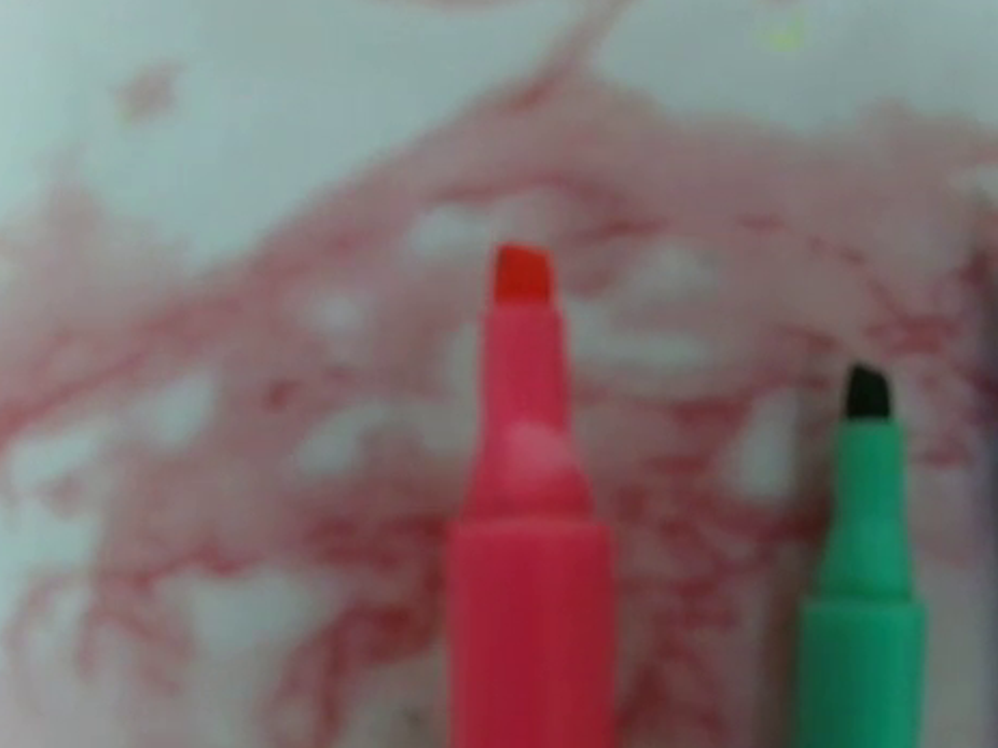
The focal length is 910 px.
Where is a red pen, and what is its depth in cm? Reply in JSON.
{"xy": [529, 544], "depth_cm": 7.5}
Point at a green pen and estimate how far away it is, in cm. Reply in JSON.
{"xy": [863, 621], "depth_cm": 9.0}
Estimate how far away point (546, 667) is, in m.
0.074
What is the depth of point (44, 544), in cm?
9.6
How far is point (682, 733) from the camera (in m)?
0.099
